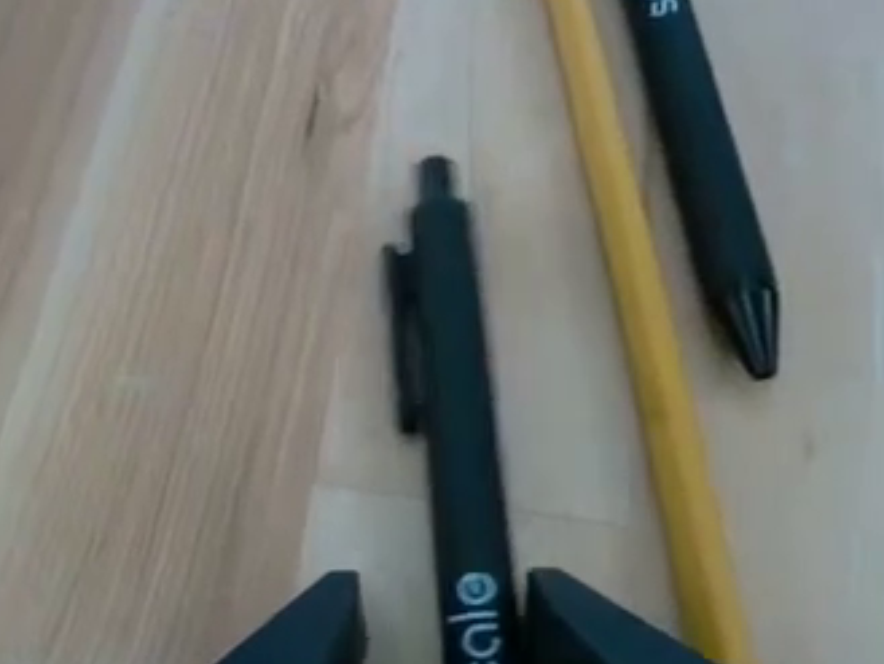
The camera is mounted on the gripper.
Query: In a list sorted by increasing x-coordinate, would an object exactly at the image centre come before or after the black pen @ (x=710, y=181)?
1: after 2: before
Result: 2: before
Query: Which of the black pen @ (x=710, y=181) or the yellow pencil @ (x=702, y=573) sits with a smaller gap to the image's lower border?
1: the black pen 2: the yellow pencil
Result: 2: the yellow pencil
Query: In standard image coordinates, where y grows downward, which of the black pen @ (x=710, y=181) or the yellow pencil @ (x=702, y=573) has the smaller y value?
1: the black pen 2: the yellow pencil
Result: 1: the black pen
